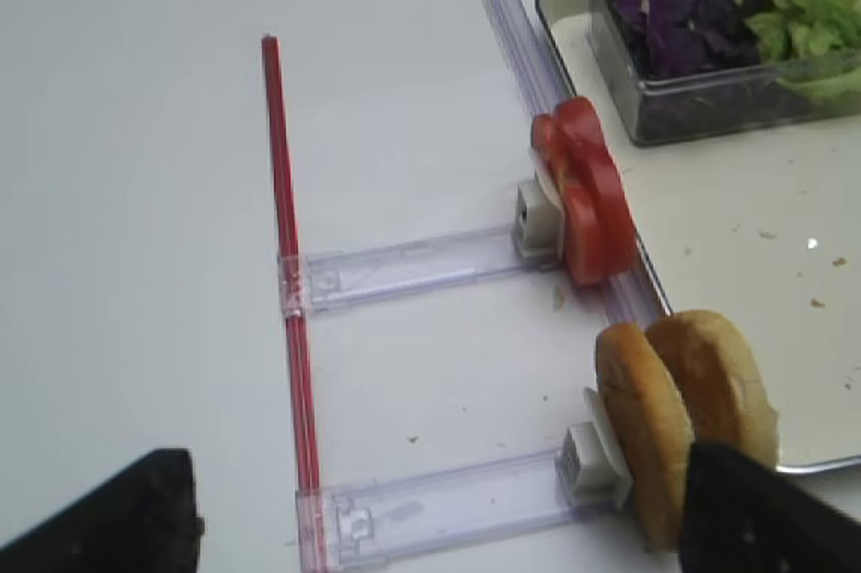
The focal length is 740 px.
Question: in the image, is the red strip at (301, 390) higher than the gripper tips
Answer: yes

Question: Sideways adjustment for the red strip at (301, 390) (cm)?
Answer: 6.6 cm to the left

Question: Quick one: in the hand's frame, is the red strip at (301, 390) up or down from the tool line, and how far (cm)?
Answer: 9.6 cm down

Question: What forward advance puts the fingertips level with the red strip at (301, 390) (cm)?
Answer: 23.3 cm

